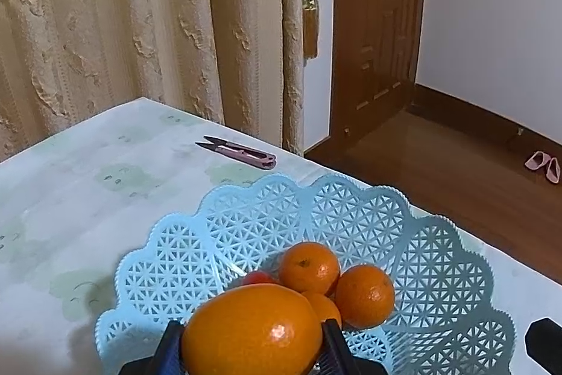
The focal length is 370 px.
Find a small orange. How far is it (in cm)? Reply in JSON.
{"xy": [365, 289], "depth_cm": 20.4}
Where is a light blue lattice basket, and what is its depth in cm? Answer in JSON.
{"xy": [445, 346], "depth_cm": 18.6}
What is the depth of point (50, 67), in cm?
50.6
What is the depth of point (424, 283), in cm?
21.5
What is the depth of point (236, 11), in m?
0.743
